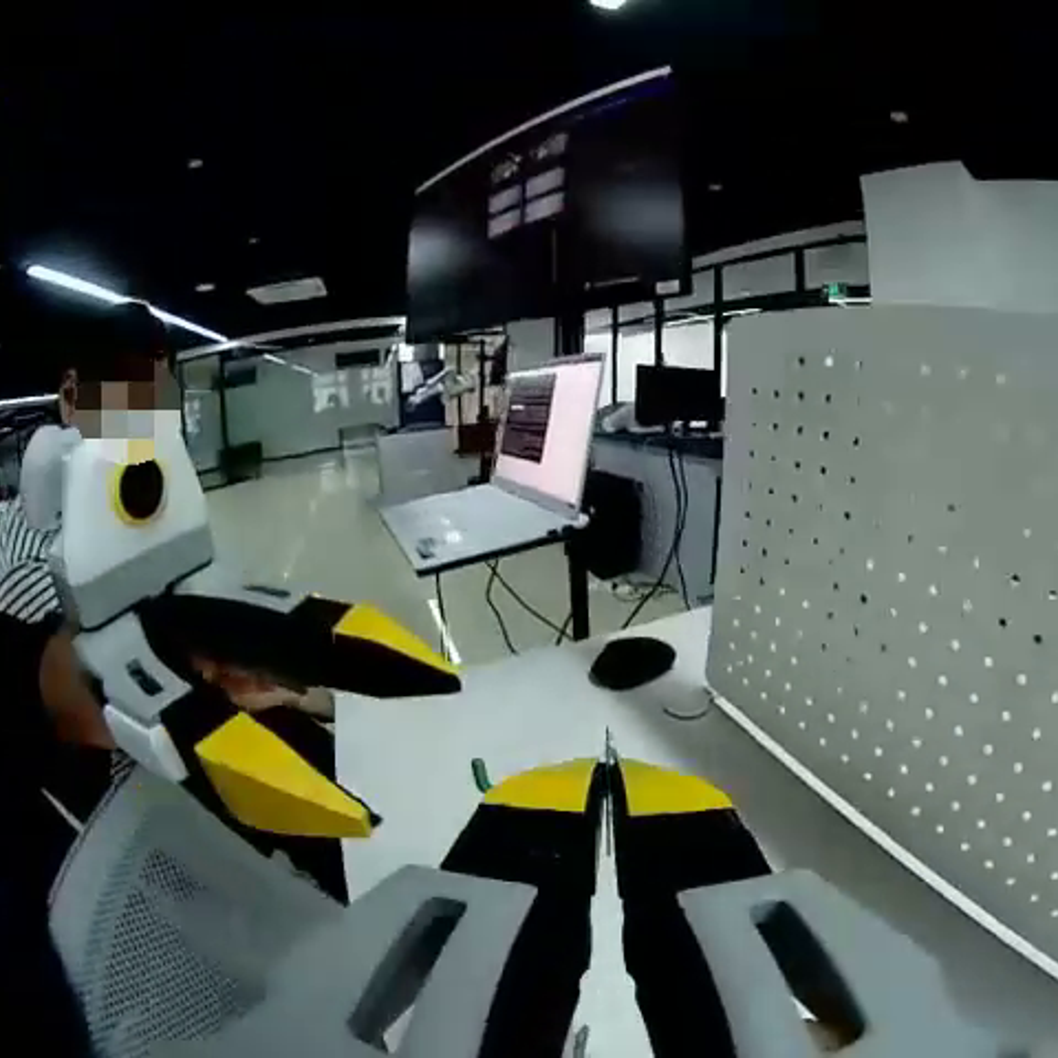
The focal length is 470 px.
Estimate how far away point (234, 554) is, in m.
3.023
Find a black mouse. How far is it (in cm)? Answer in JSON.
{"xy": [629, 662], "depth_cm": 51.4}
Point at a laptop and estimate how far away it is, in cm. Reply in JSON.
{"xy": [532, 501], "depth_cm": 78.1}
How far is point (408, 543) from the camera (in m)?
0.637
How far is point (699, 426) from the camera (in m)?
3.006
